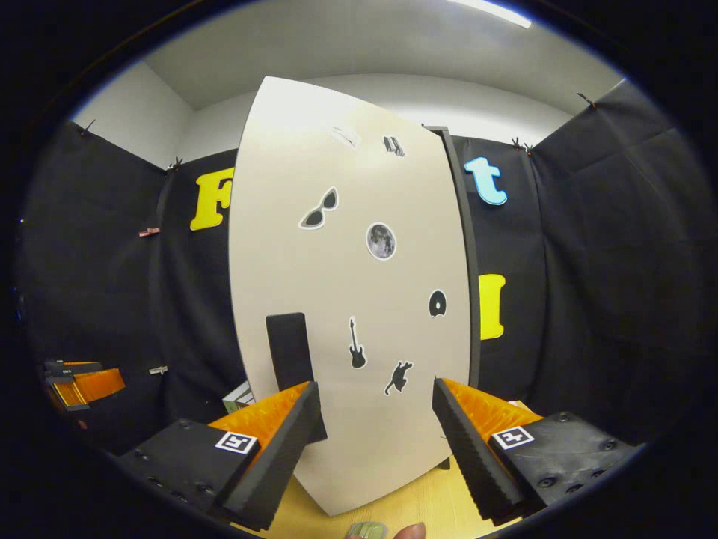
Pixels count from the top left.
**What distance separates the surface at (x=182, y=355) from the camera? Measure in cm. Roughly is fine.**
67 cm

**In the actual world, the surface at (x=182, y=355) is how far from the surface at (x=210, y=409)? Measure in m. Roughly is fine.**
0.28 m

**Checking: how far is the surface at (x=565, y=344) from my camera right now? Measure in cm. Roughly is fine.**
70 cm

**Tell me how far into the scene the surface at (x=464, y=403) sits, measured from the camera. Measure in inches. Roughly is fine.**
4 in

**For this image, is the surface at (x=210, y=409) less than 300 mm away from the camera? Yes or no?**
no

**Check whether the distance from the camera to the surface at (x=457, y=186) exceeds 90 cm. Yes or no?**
no

